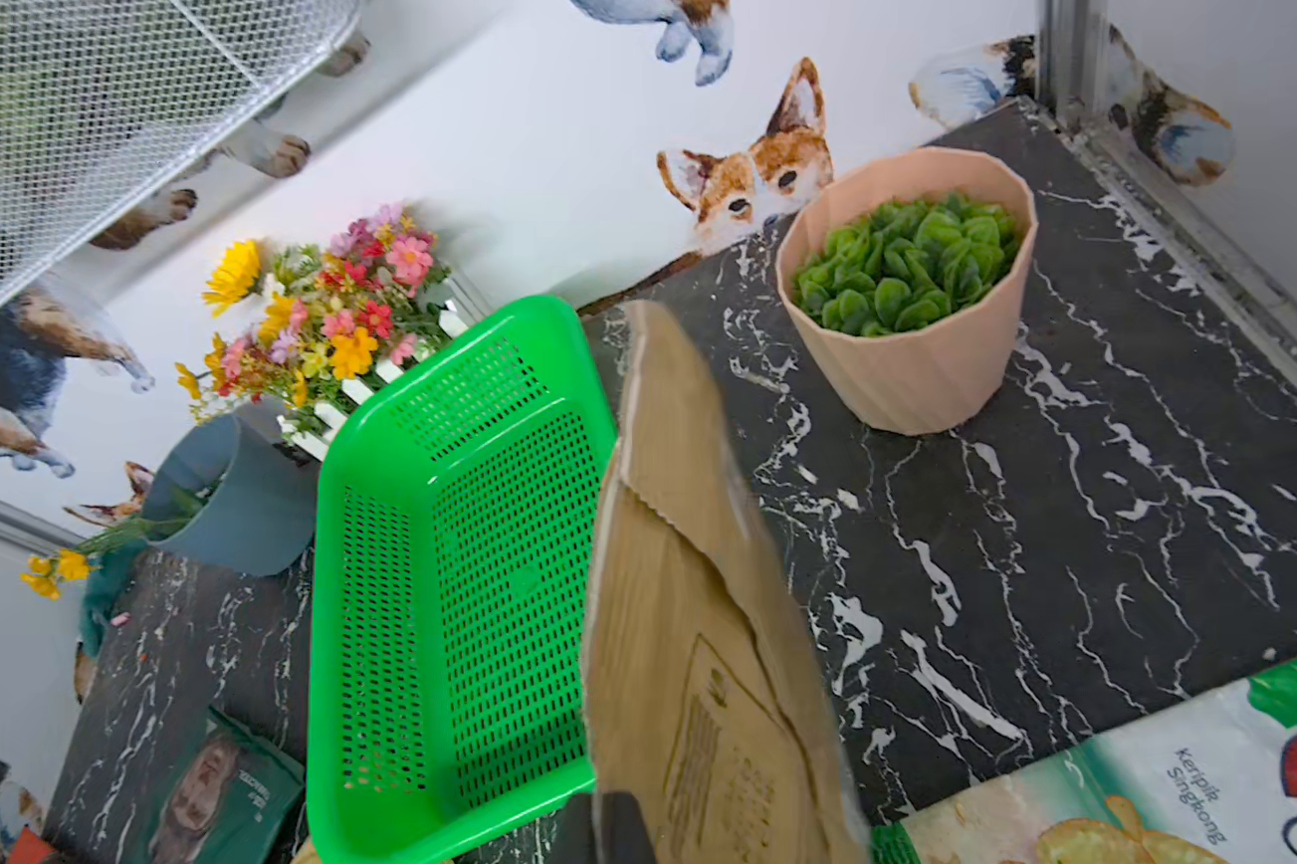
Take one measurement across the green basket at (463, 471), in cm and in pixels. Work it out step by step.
Actual size ~ 38.3 cm
Edge pixels: (443, 860), (475, 326)
Apparent size = sqrt((475 - 443)**2 + (860 - 326)**2) = 535 px
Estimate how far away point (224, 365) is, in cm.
59.2
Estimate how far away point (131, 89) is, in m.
0.392
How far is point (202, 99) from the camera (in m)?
0.397
